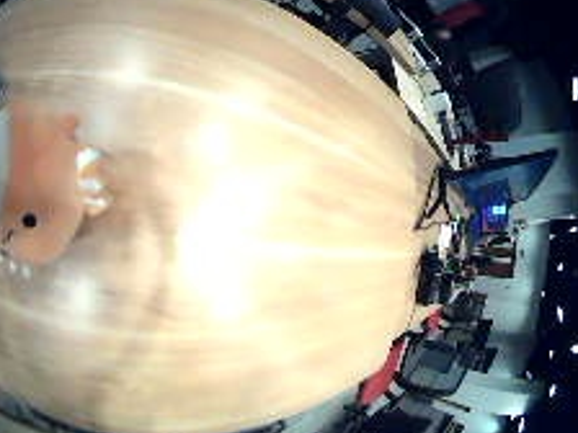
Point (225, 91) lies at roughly 7.7 inches from the camera.
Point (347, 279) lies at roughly 12.3 inches from the camera.
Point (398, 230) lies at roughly 16.3 inches from the camera.
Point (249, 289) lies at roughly 8.5 inches from the camera.
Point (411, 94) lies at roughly 25.0 inches from the camera.
